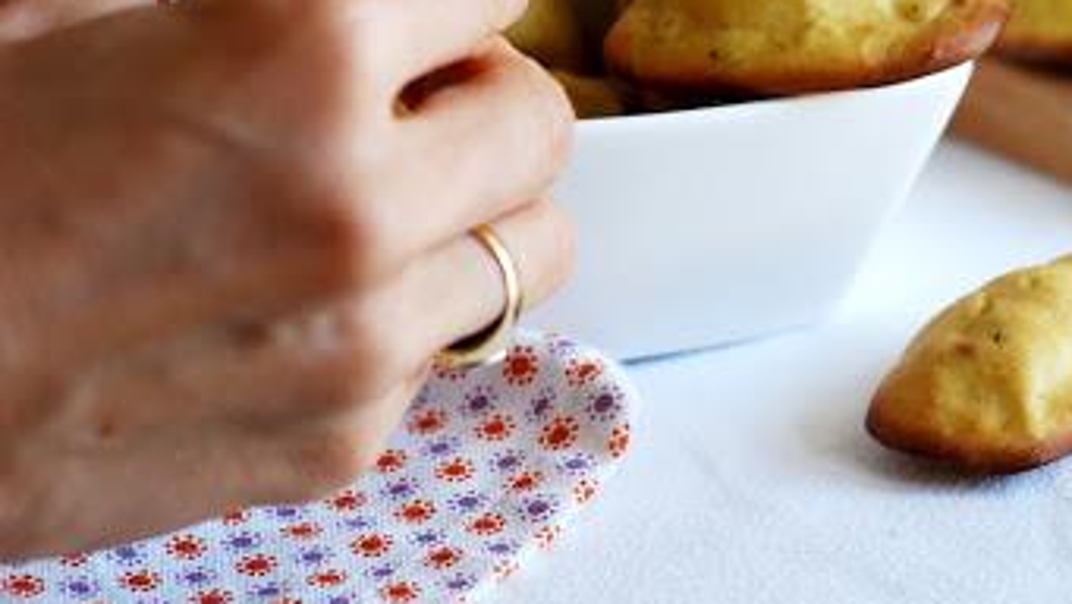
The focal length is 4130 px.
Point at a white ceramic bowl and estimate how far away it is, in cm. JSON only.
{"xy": [721, 187], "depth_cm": 76.0}
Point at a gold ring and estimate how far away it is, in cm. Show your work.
Pixel: (501, 322)
Endpoints: (476, 366), (501, 237)
Size in the image = √((501 - 476)² + (366 - 237)²) = 131 px
Physical size ≈ 2.2 cm
Depth = focal length × physical size / size in the image = 4130 × 2.2 / 131 = 69.4 cm
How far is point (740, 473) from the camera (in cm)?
74.3
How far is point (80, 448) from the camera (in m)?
0.665
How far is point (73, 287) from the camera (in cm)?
65.4
